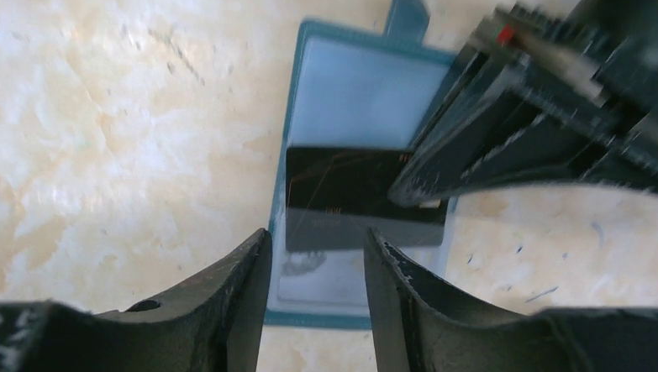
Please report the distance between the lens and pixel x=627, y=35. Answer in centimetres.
12.6cm
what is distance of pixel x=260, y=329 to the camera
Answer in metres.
0.125m
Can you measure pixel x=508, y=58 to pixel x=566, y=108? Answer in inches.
1.1in
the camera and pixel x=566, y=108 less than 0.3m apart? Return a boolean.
True
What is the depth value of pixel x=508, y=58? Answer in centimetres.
13.4cm
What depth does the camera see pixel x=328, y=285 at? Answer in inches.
7.3in
